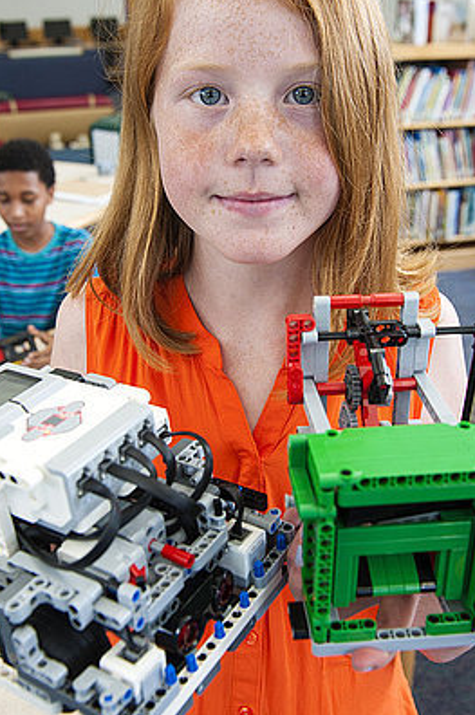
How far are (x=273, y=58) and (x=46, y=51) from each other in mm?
10615

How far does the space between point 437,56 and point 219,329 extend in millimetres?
4007

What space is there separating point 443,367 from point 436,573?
37 cm

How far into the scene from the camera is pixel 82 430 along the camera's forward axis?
68 cm

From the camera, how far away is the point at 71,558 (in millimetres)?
649

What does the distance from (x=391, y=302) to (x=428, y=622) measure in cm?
32

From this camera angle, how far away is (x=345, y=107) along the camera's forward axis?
0.79m

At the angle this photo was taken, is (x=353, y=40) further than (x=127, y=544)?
Yes

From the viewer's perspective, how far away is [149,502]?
715mm

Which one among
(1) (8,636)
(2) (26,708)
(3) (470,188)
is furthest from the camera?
(3) (470,188)

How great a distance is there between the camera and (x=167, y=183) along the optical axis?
2.71 ft

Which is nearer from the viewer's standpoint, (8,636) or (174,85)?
(8,636)

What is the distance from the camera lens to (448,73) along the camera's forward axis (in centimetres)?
460

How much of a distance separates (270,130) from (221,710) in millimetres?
748

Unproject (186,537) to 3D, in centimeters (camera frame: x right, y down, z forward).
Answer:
(-5, 18, 74)

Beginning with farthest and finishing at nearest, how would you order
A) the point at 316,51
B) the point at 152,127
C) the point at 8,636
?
1. the point at 152,127
2. the point at 316,51
3. the point at 8,636

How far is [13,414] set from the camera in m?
0.70

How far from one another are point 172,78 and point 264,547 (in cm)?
53

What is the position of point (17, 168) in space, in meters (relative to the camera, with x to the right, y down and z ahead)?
(-0.86, -0.74, 2.75)

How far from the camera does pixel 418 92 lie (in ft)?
14.7

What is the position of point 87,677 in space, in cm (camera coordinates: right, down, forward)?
(-13, 27, 61)

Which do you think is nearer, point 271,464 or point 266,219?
point 266,219

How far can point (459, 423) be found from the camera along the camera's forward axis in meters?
0.69
